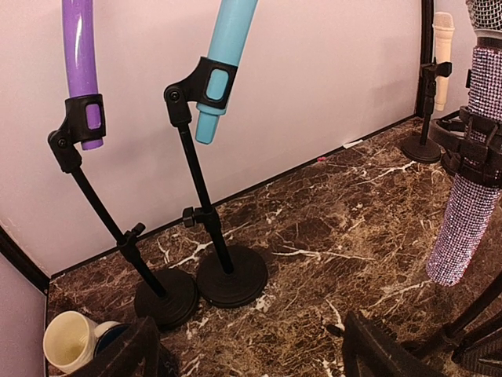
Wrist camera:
If I tell you to grab whichever is farther left in the image, which do you take, the cream mug or the glittery microphone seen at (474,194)?
the cream mug
If this photo were flipped left-to-right, would the glittery microphone be to the right or left of the cream mug?
left
Does reaching the cream mug with the camera take a longer move than reaching the glittery microphone?
yes
If a depth map placed the cream mug at the distance where the glittery microphone really is, would the mapped distance for the cream mug be too low or too high?
too low
If a level laser beam moves downward across the image from its top, which of the cream mug or the glittery microphone does it cross first?
the glittery microphone
